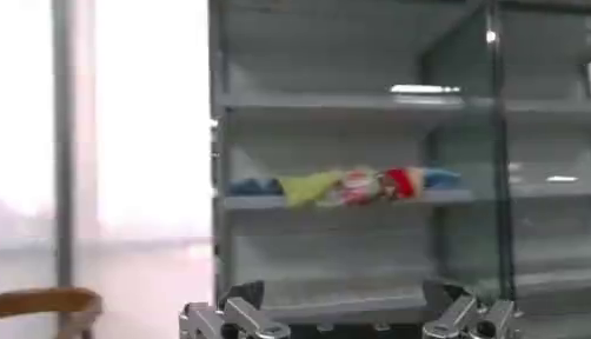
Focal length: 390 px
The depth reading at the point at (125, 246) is 5.8 feet.
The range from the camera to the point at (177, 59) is 6.1 feet.
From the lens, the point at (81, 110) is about 5.9 feet away.
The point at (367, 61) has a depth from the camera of 5.8 feet.
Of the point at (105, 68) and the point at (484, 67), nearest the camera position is the point at (484, 67).
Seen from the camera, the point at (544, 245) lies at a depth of 5.4 feet.
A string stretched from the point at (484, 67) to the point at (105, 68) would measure 5.2 feet.
